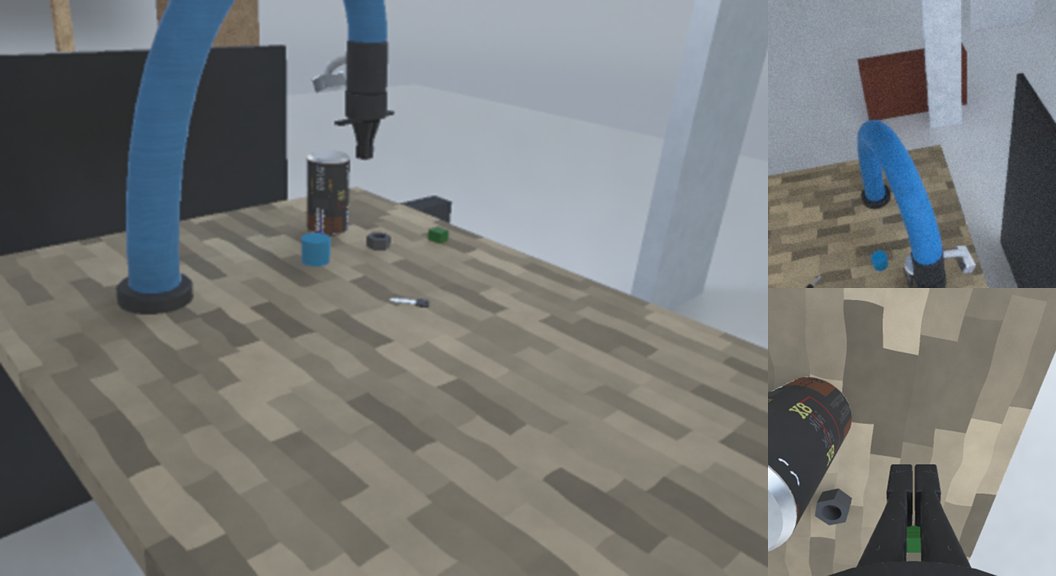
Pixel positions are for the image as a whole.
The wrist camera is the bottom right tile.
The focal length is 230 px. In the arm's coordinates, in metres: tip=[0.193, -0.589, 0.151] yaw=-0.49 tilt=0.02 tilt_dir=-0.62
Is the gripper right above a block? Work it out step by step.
Block: pixel (913, 539)
Going straight down, the gripper lands at: (911, 411)
Offset right in the picture ~ 0.002 m
Offset up in the picture ~ -0.142 m
Picture right, in the arm's axes = (cos(yaw), sin(yaw)) = (cos(-0.49), sin(-0.49)) = (0.882, -0.471)
Picture up, in the arm's axes = (-sin(yaw), cos(yaw)) = (0.471, 0.882)
Move = offset right * picture right + offset up * picture up = 0.002 * (0.882, -0.471) + (-0.142) * (0.471, 0.882) = (-0.065, -0.126) m
Goal = tip + move = (0.193, -0.589) + (-0.065, -0.126) = (0.128, -0.715) m
Distance to move = sqrt((-0.065)**2 + (-0.126)**2) = 0.142 m
Lined up (within 0.02 m)? 0.142 >= 0.02, so no
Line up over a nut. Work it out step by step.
Nut: pixel (830, 512)
Going straight down, the gripper lands at: (911, 411)
Offset right in the picture ~ -0.088 m
Offset up in the picture ~ -0.111 m
Picture right, in the arm's axes = (cos(yaw), sin(yaw)) = (cos(-0.49), sin(-0.49)) = (0.882, -0.471)
Picture up, in the arm's axes = (-sin(yaw), cos(yaw)) = (0.471, 0.882)
Move = offset right * picture right + offset up * picture up = -0.088 * (0.882, -0.471) + (-0.111) * (0.471, 0.882) = (-0.130, -0.056) m
Goal = tip + move = (0.193, -0.589) + (-0.130, -0.056) = (0.063, -0.645) m
Distance to move = sqrt((-0.130)**2 + (-0.056)**2) = 0.142 m
Lined up to begin with (within 0.02 m)? 0.142 >= 0.02, so no
